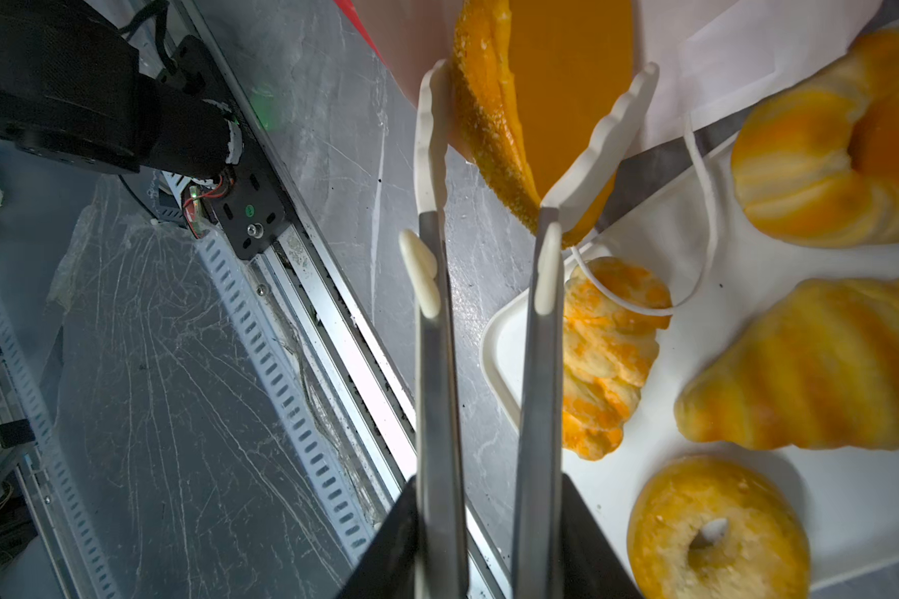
After turning this image 90 degrees to the right, is the croissant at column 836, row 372 in the top or bottom half? Bottom.
For the longest reach from an image edge to the croissant, should the arm enter from the left or right edge? Left.
If a pan meant to centre the tray at column 873, row 501 went the right way but far too far, which edge of the view would the tray at column 873, row 501 drift toward, right or left? Left.
To hold on to the tray at column 873, row 501 for as long as possible while panning, which way should the camera go, right or left? Right.
